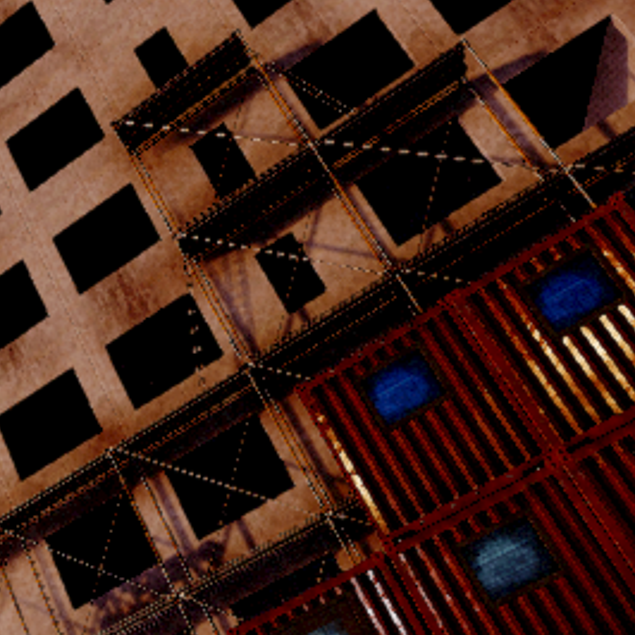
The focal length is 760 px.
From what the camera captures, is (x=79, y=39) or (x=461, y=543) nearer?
(x=461, y=543)

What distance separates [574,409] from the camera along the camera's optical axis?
1048 cm

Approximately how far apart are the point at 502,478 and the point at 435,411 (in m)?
1.23

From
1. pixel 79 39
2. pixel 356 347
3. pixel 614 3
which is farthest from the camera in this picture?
pixel 79 39

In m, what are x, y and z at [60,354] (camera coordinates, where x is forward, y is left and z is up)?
(21.25, 7.43, -1.09)

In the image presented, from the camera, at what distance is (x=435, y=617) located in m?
9.94

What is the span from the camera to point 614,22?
21.2 m

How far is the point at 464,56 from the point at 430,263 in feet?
16.9

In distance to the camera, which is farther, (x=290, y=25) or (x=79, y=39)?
(x=79, y=39)

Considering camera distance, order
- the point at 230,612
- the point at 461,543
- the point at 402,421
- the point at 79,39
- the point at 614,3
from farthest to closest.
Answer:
the point at 79,39
the point at 614,3
the point at 230,612
the point at 402,421
the point at 461,543

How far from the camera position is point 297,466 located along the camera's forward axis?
62.2 ft

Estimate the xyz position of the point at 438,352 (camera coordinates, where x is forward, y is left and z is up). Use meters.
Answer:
(11.07, -1.57, -0.56)

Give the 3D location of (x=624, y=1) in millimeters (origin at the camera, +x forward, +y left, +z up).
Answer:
(21121, -6910, 7176)

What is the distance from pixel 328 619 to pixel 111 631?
8912mm

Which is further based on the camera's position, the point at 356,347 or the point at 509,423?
the point at 356,347

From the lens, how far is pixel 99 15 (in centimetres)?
2456

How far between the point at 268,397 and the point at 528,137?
878 centimetres

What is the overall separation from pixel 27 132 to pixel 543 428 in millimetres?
19777

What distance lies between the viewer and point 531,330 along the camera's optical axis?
35.9ft

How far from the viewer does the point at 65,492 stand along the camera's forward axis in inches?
755

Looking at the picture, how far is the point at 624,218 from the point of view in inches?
440

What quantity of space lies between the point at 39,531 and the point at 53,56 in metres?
14.9

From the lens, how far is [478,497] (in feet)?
33.9
